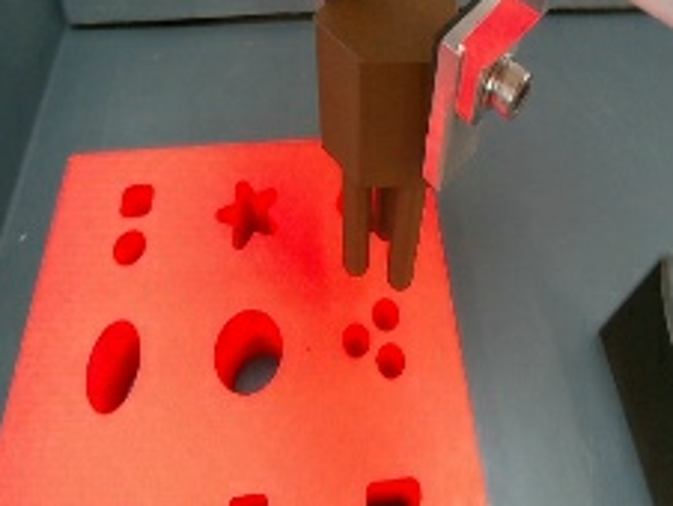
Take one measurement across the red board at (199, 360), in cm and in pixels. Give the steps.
Actual size ≈ 22.8 cm
Edges: (19, 360), (460, 360)
Size in pixels = 460 - 19 = 441 px
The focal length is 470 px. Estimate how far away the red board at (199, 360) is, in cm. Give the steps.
Distance = focal length × actual size / size in pixels = 470 × 22.8 / 441 = 24.3 cm
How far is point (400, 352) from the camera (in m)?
0.25
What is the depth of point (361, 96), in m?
0.13
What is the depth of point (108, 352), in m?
0.25
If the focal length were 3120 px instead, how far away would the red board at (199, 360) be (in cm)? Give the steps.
Distance = focal length × actual size / size in pixels = 3120 × 22.8 / 441 = 161.3 cm
